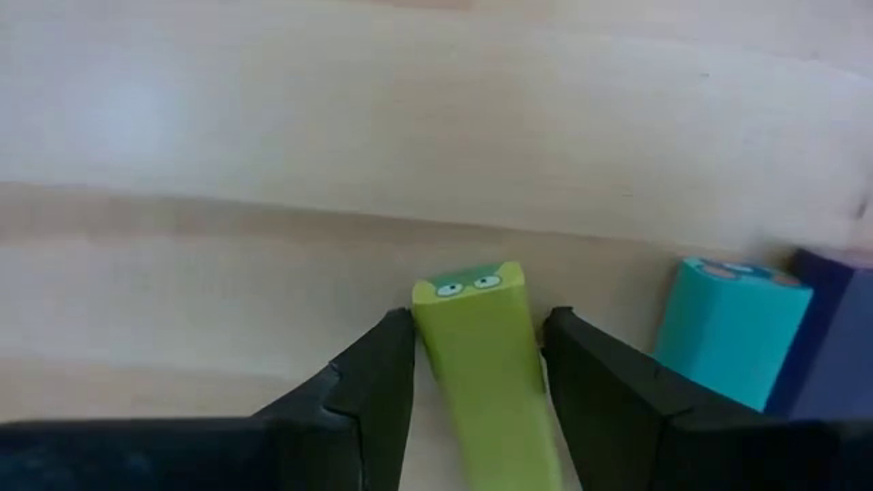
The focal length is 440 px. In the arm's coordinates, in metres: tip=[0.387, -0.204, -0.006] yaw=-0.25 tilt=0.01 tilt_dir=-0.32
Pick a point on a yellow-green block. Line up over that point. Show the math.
Yellow-green block: pixel (471, 313)
Where the gripper would land: (481, 326)
Offset right in the image ≈ -0.004 m
Offset up in the image ≈ 0.010 m
Image right, in the arm's axes = (cos(yaw), sin(yaw)) = (cos(-0.25), sin(-0.25)) = (0.969, -0.247)
Image up, in the arm's axes = (-sin(yaw), cos(yaw)) = (0.247, 0.969)
Move = offset right × image right + offset up × image up = -0.004 × (0.969, -0.247) + 0.010 × (0.247, 0.969) = (-0.001, 0.011) m
Target = tip + move = (0.387, -0.204) + (-0.001, 0.011) = (0.386, -0.193) m
Length of the move = √((-0.001)² + 0.011²) = 0.011 m
Already lined up (within 0.02 m)? 0.011 < 0.02, so yes
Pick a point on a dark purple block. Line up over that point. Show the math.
Dark purple block: pixel (823, 389)
Where the gripper would land: (481, 326)
Offset right in the image ≈ 0.075 m
Offset up in the image ≈ -0.007 m
Image right, in the arm's axes = (cos(yaw), sin(yaw)) = (cos(-0.25), sin(-0.25)) = (0.969, -0.247)
Image up, in the arm's axes = (-sin(yaw), cos(yaw)) = (0.247, 0.969)
Move = offset right × image right + offset up × image up = 0.075 × (0.969, -0.247) + (-0.007) × (0.247, 0.969) = (0.071, -0.025) m
Target = tip + move = (0.387, -0.204) + (0.071, -0.025) = (0.458, -0.229) m
Length of the move = √(0.071² + (-0.025)²) = 0.075 m
Already lined up (within 0.02 m)? 0.075 ≥ 0.02, so no
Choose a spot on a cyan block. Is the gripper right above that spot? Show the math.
Cyan block: pixel (738, 304)
Where the gripper would land: (481, 326)
Offset right in the image ≈ 0.052 m
Offset up in the image ≈ 0.013 m
Image right, in the arm's axes = (cos(yaw), sin(yaw)) = (cos(-0.25), sin(-0.25)) = (0.969, -0.247)
Image up, in the arm's axes = (-sin(yaw), cos(yaw)) = (0.247, 0.969)
Move = offset right × image right + offset up × image up = 0.052 × (0.969, -0.247) + 0.013 × (0.247, 0.969) = (0.054, 0.000) m
Target = tip + move = (0.387, -0.204) + (0.054, 0.000) = (0.441, -0.204) m
Length of the move = √(0.054² + 0.000²) = 0.054 m
Lined up (within 0.02 m)? 0.054 ≥ 0.02, so no
